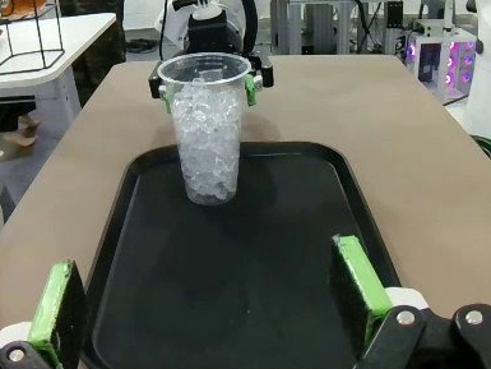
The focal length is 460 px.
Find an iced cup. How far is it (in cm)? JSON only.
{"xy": [211, 96], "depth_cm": 42.9}
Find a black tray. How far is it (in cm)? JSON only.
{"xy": [211, 296], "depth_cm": 37.6}
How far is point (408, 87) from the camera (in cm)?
75.6
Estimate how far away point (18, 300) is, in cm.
37.3
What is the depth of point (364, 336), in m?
0.098
